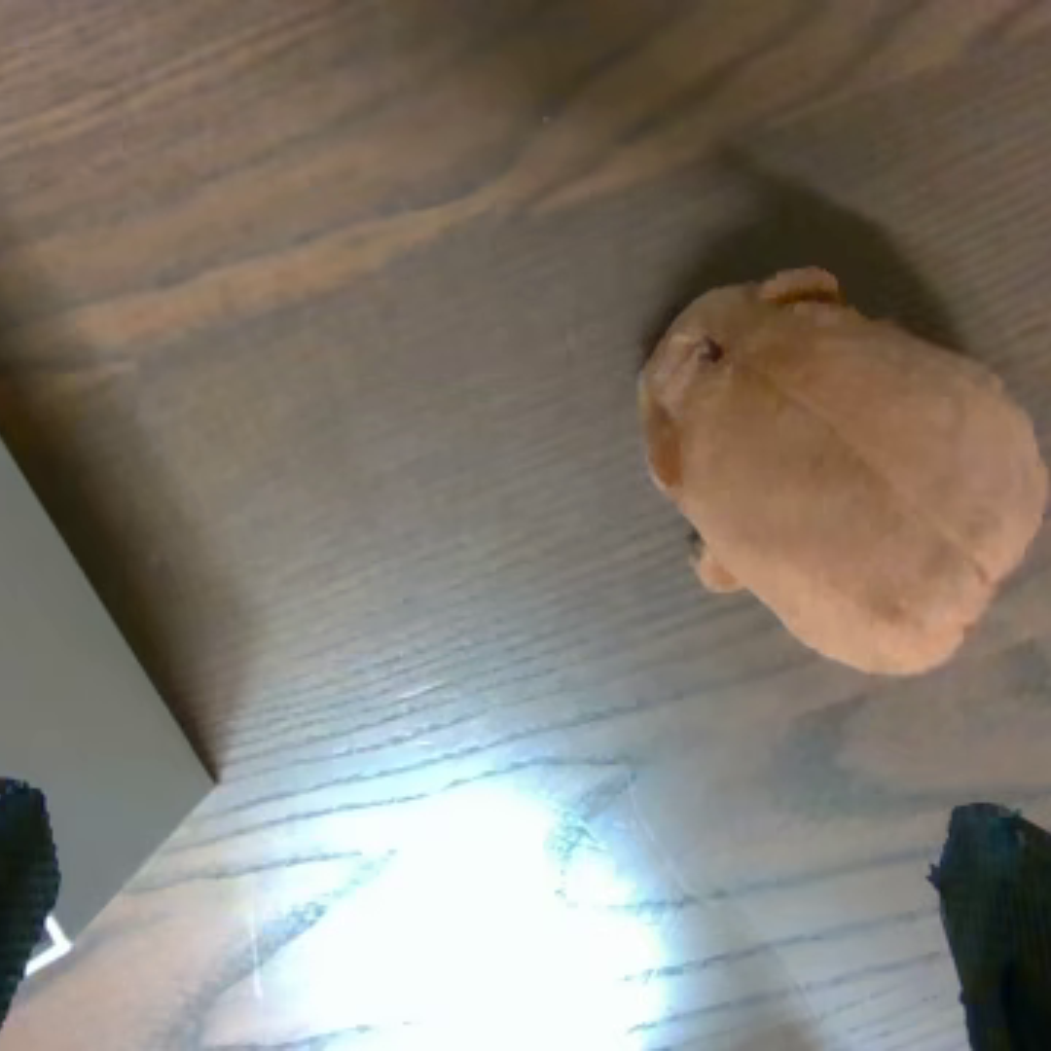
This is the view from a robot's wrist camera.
In the real world, the longest dimension of the brown plush toy at column 842, row 456 is about 4 in.
The width of the brown plush toy at column 842, row 456 is 3 in.
Looking through the camera, the brown plush toy at column 842, row 456 is about 9 in away.
